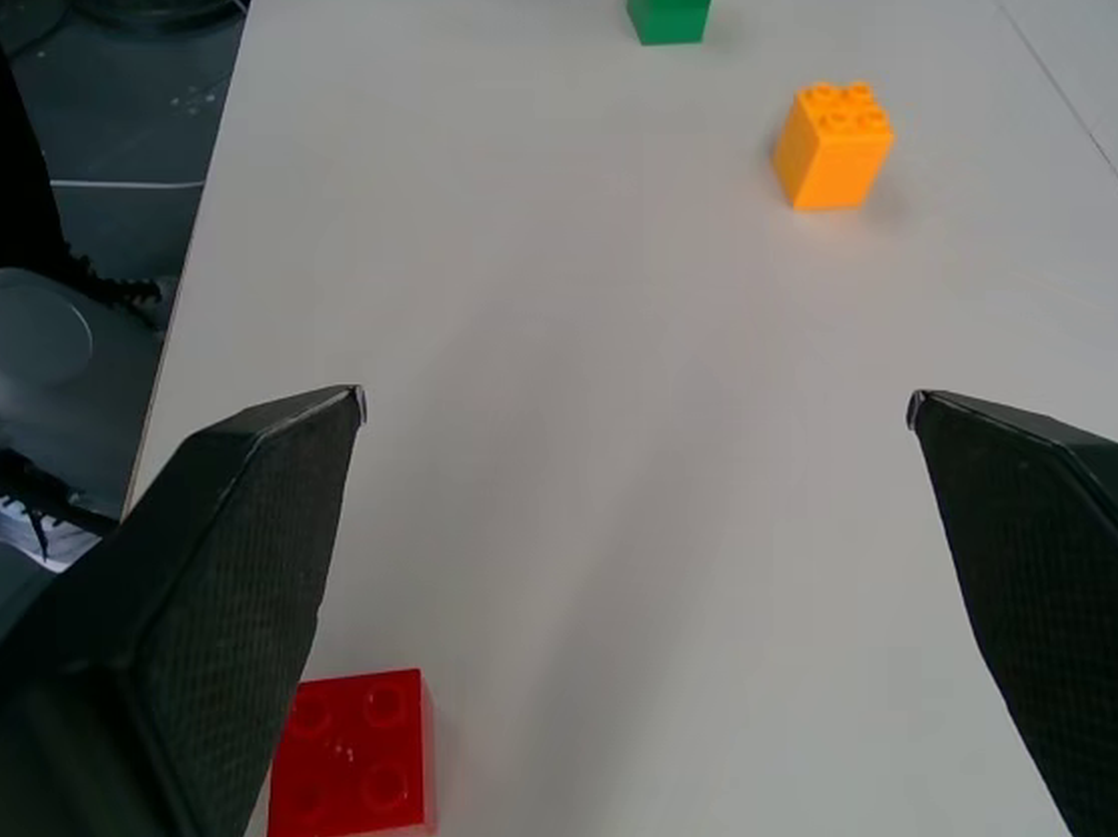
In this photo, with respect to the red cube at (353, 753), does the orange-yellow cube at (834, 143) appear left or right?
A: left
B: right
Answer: B
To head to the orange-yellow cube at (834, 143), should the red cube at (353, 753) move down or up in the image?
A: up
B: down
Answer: A
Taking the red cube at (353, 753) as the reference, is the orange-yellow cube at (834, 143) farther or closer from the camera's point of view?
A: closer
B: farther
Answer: B
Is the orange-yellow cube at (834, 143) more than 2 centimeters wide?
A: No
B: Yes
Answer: B
